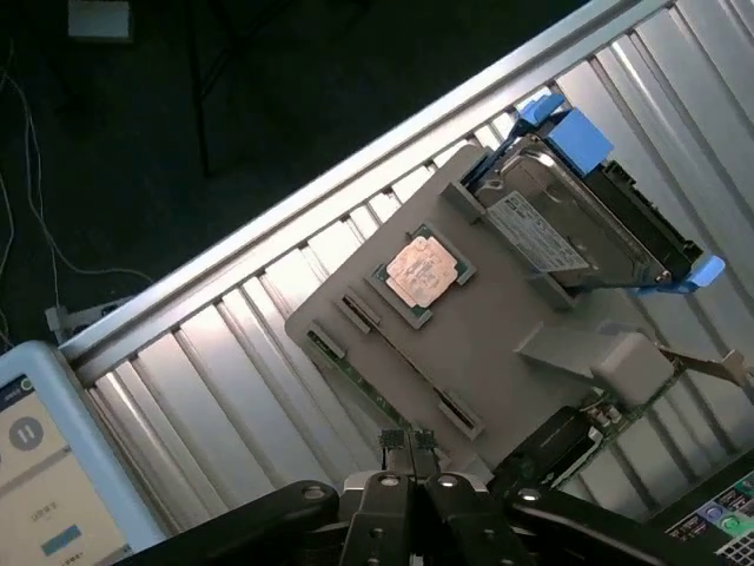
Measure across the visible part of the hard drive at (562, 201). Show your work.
Real size ≈ 10.0 cm
Opposite edges: (510, 149), (646, 285)
Size in the image = √((646 − 510)² + (285 − 149)²) = 192 px
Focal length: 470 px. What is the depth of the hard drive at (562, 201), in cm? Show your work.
Distance = focal length × real size / size in the image = 470 × 10.0 / 192 = 24.5 cm
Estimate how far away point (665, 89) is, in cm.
37.8
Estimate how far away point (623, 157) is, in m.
0.374
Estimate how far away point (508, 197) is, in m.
0.280
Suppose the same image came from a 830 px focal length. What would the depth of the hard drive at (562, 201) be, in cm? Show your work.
Distance = focal length × real size / size in the image = 830 × 10.0 / 192 = 43.2 cm
